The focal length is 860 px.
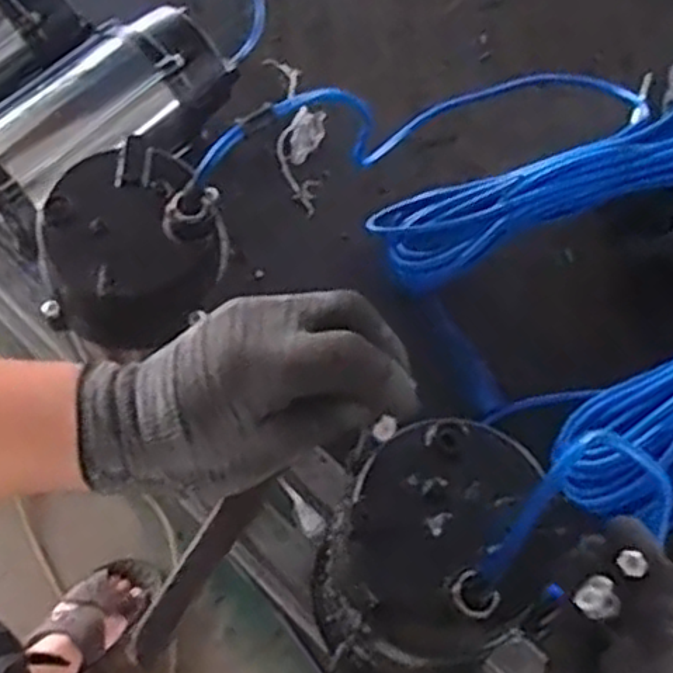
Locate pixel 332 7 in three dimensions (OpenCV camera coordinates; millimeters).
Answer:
(-4, -371, 944)

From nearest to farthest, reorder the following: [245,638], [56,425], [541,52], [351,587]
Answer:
[56,425] < [351,587] < [541,52] < [245,638]

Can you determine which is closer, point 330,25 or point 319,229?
point 319,229

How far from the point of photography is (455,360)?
78.2 centimetres

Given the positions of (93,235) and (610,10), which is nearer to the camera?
(93,235)

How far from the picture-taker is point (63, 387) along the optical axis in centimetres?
39.9

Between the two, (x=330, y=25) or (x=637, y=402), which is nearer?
(x=637, y=402)

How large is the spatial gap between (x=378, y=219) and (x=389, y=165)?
0.084 m

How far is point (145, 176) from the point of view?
1.797ft

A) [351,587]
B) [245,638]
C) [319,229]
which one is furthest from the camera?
[245,638]

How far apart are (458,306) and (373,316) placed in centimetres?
44.8

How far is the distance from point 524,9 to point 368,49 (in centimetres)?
18.9

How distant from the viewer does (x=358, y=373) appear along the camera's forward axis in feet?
1.231

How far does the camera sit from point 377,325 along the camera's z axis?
0.394 meters

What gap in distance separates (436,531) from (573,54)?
25.29 inches

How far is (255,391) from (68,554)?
1.222 m

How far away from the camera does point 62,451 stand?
1.292 feet

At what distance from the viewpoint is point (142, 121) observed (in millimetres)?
781

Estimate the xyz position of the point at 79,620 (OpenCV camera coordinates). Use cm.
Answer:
(-40.0, 43.7, 137.4)

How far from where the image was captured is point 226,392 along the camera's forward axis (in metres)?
0.373

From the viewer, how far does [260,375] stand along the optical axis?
37.1 cm

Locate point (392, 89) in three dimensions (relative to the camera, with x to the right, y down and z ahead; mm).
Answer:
(60, -264, 906)

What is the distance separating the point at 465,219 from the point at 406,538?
39.2 cm
